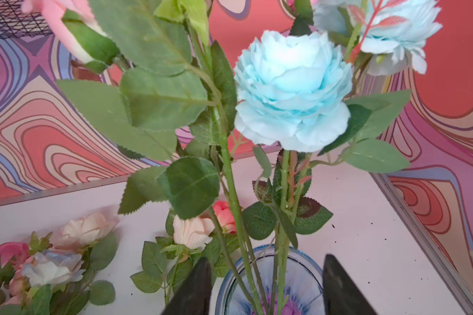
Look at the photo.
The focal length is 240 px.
If the photo is trimmed a little at a time from the top, which of the flowers near (291, 91) or the vase near (226, 289) gets cut off first?
[1] the flowers
[2] the vase

[1] the flowers

If a photographer sorted just the vase near (226, 289) and the flowers near (291, 91) into near and far layers, would the flowers near (291, 91) go in the foreground or the background?
[1] the background
[2] the foreground

[2] the foreground

If this photo were converted to a disparity image with closer points shown lighter, which would be darker, the flowers near (291, 91) or the vase near (226, 289)?
[1] the vase
[2] the flowers

[1] the vase

